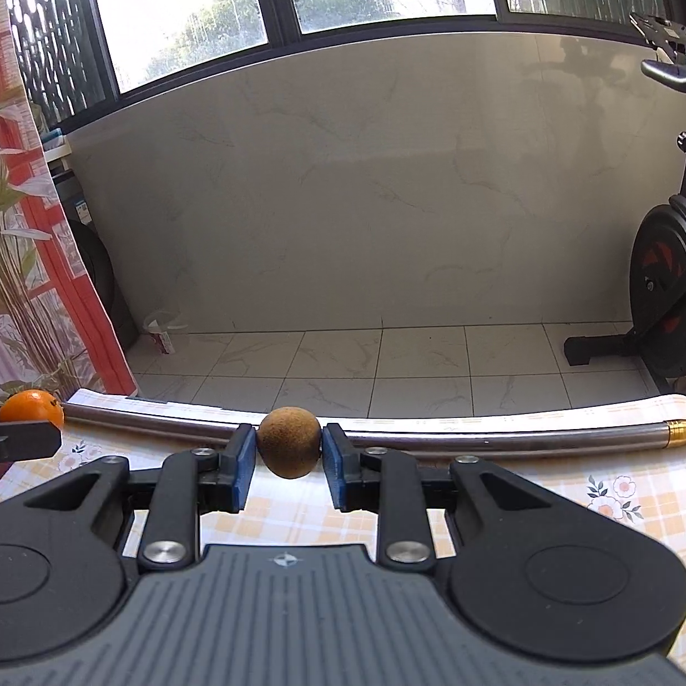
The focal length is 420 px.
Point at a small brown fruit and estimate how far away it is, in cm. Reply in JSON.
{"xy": [289, 431], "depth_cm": 13.6}
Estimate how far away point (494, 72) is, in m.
0.90
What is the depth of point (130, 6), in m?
1.18
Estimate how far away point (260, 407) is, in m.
1.29
